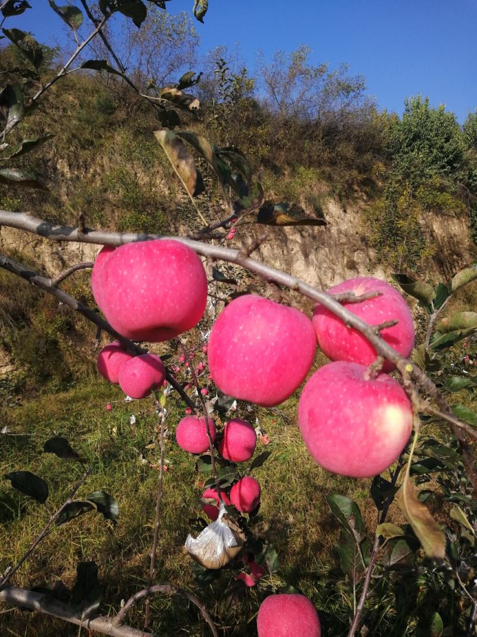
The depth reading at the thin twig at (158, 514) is 58.5 cm.
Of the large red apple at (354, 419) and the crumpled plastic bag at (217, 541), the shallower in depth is the large red apple.
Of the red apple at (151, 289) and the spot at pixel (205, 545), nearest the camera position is the red apple at (151, 289).
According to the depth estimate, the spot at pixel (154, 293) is 34.9 cm from the camera.
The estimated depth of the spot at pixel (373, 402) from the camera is 32.2 cm.
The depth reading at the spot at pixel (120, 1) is 59.9 cm.
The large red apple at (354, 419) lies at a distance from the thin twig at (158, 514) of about 36.2 cm.
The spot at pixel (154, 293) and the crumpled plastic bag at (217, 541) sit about 36.1 cm from each other.
